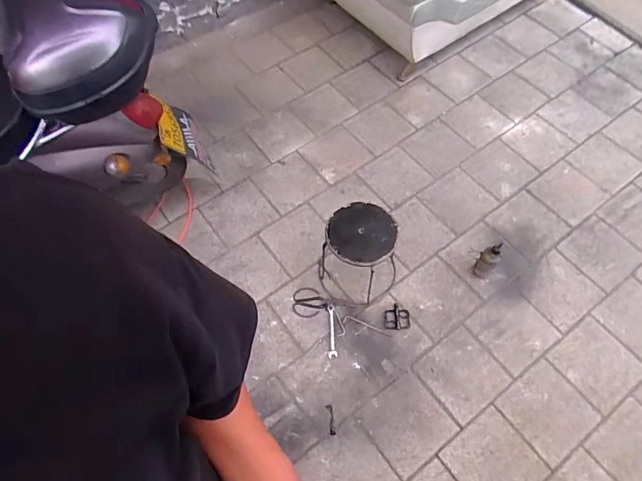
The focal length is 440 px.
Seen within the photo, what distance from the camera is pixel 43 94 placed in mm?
946

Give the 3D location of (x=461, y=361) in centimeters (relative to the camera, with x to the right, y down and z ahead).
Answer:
(47.3, 40.7, 146.4)

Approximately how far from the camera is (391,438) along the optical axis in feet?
4.481

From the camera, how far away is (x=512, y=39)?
229.8 centimetres

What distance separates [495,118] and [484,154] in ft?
0.748

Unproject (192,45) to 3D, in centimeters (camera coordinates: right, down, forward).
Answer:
(-57.2, -86.8, 195.3)

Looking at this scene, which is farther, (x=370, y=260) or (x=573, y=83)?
(x=573, y=83)

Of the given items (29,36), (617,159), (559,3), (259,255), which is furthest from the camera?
(559,3)

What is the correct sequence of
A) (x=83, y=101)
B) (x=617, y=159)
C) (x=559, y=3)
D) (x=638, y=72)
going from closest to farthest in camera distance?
(x=83, y=101), (x=617, y=159), (x=638, y=72), (x=559, y=3)

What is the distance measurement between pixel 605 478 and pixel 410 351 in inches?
26.16

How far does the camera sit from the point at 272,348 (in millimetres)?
1477

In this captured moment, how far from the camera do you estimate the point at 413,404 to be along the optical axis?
140.7 cm

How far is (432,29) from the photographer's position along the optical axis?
1989 mm

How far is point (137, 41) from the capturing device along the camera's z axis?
96.5cm

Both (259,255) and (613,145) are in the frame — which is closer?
(259,255)

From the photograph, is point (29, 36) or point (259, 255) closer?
point (29, 36)

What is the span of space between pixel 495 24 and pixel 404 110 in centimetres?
84.3

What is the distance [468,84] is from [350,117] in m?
0.580

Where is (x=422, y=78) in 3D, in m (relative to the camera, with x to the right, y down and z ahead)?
(0.485, -0.770, 2.093)

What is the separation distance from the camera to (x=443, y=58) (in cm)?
215.1

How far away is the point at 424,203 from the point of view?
5.769 ft

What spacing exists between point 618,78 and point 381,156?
1293 mm

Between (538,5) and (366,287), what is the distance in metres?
1.963
